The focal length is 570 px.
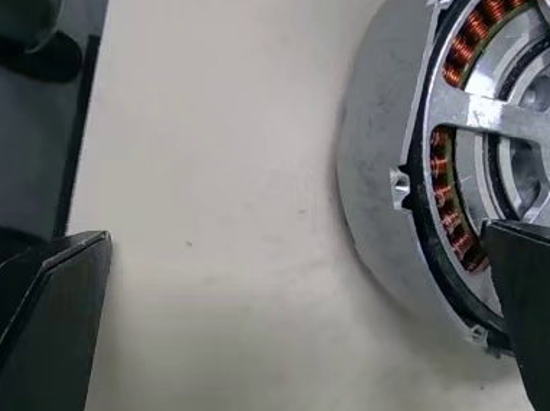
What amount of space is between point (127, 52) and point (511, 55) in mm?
74

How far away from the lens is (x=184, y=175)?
113 mm

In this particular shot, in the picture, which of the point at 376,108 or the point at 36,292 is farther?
the point at 376,108

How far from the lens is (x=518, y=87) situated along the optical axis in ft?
0.366

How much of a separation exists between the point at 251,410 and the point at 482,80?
81mm

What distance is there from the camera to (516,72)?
112 millimetres

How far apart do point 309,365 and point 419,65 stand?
0.067 m

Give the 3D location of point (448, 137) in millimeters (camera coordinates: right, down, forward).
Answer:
(32, -13, 109)

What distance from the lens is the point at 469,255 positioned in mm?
111

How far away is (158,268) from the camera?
0.367 feet

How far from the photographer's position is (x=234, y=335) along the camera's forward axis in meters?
0.118

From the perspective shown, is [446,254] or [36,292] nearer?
[36,292]

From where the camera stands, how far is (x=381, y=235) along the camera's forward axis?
0.111 m

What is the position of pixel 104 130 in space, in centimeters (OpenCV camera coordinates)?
(-3.3, -1.4, 10.7)

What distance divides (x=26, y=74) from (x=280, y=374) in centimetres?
70.1

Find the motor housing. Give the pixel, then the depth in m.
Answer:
[435,54], 0.105 m

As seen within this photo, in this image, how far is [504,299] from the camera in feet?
0.314
